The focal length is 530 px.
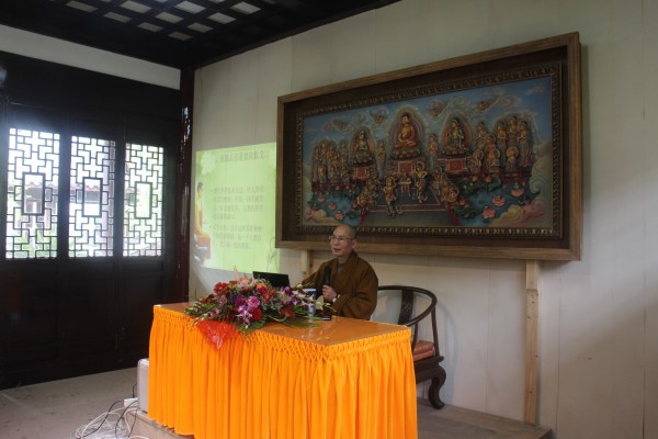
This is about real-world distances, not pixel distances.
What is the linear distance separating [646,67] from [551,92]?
0.50 meters

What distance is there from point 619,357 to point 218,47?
456 centimetres

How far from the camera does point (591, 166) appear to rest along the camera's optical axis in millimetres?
3096

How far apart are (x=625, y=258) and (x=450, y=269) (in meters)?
1.12

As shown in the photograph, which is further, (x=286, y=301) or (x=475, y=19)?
(x=475, y=19)

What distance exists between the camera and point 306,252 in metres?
4.57

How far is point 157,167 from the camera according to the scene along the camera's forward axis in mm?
5684

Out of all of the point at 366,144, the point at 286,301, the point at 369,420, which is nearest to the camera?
the point at 369,420

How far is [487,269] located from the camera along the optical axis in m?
3.54

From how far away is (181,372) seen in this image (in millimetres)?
3035

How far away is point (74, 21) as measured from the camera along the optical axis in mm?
4879

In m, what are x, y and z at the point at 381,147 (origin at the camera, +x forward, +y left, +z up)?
(4.03, -0.40, 0.55)

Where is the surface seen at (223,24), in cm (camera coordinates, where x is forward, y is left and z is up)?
(495, 99, 183)

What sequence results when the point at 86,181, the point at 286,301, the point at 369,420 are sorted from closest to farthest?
1. the point at 369,420
2. the point at 286,301
3. the point at 86,181

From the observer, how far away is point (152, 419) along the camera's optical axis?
10.9 ft

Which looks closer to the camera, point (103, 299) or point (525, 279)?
point (525, 279)

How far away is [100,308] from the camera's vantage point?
5191 millimetres

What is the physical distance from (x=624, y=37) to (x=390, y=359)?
2253mm

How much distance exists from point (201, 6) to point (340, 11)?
123cm

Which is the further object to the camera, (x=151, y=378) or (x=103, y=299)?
(x=103, y=299)

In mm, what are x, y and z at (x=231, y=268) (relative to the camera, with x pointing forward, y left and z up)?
(5395, 995, -501)

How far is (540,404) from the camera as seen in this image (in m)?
3.27

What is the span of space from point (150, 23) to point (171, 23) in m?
0.21
